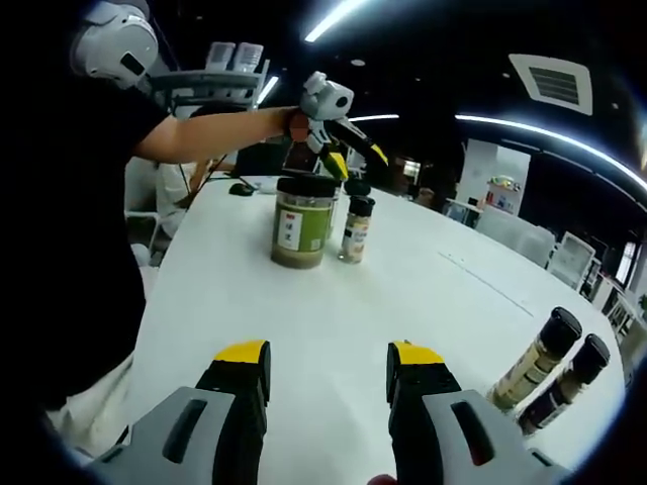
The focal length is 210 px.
Distance, pixel column 444, row 188 to pixel column 461, row 194? (in feet) Answer: That's roughly 1.6 ft.
Find the distance between pixel column 336, row 391 and the camera. (in feet) Answer: It's 0.5 ft away.
Is pixel column 474, row 210 at a shallower depth than pixel column 336, row 245? Answer: Nope
depth check: pixel column 444, row 188 vs pixel column 299, row 135, which is farther Answer: That's pixel column 444, row 188.
I need to know if pixel column 461, row 194 is closer than 37 ft to the camera. Answer: Yep
Tell me how far it is between pixel column 336, row 245 and pixel column 299, row 135. (in feet) Answer: Looks like 0.7 ft.
What's the z-distance of pixel column 396, row 155 from the camera? (in feet) Answer: Close to 16.5 ft.
Estimate how far pixel column 336, row 391 lies from pixel column 474, row 210 in the physical scene. (in feet) Answer: Close to 12.7 ft.
